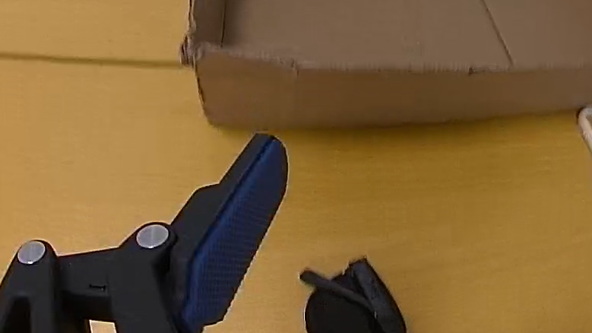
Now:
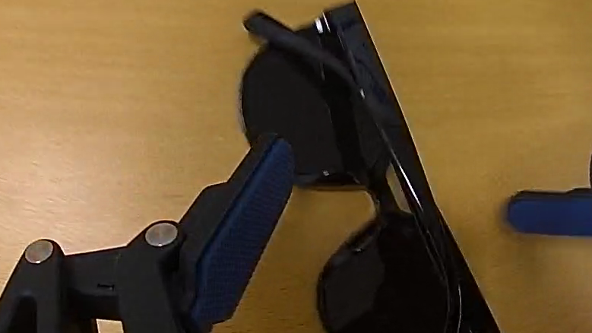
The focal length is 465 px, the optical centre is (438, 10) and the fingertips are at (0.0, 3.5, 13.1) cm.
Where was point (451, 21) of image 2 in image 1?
[443, 247]
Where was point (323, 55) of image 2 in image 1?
[349, 292]
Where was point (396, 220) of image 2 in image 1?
out of view
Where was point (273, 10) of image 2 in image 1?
[316, 267]
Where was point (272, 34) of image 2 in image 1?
[317, 282]
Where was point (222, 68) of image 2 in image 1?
[290, 310]
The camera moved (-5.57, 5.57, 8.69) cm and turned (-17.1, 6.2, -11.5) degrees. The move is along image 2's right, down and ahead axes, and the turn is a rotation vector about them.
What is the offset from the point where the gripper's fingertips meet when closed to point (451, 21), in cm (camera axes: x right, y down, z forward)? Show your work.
Same point in image 1: (443, 247)
Lens distortion: large, but it mostly cancels out here
Without the rotation = (443, 247) rotated by (17.1, -6.2, 11.5) degrees = (364, 85)
Disparity in x = 364 - 451 = -87 px
Pixels from centre = 364 - 438 = -74 px
Depth = (focal length * move right - pixels from centre * move ahead) / disparity = (465 * (-5.57) - (-74) * 8.69) / (-87) = (-2590.05 - (-643.06)) / (-87) = -1946.99 / (-87) = 22.4 cm
Right of the camera = (x - centre x) * depth / focal length = (451 - 438) * 22.4 / 465 = 0.6 cm
Down from the camera = (y - centre y) * depth / focal length = (21 - 10) * 22.4 / 465 = 0.5 cm
From the fingertips = (right, down, depth) - fingertips = (0.6, 0.5, 22.4) - (0.0, 3.5, 13.1) = (0.6, -3.0, 9.3) cm
If I closed now, would that point be between the fingertips? no
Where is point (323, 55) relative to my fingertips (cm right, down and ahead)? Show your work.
Same point in image 1: (349, 292)
Lens distortion: too large to triangulate
Estimated depth ~ 16.4 cm
Right of the camera = (x - centre x) * depth / focal length = (323 - 438) * 16.4 / 465 = -4.1 cm
Down from the camera = (y - centre y) * depth / focal length = (55 - 10) * 16.4 / 465 = 1.6 cm
From the fingertips = (right, down, depth) - fingertips = (-4.1, 1.6, 16.4) - (0.0, 3.5, 13.1) = (-4.1, -1.9, 3.3) cm
If I closed now, would that point be between the fingertips? no
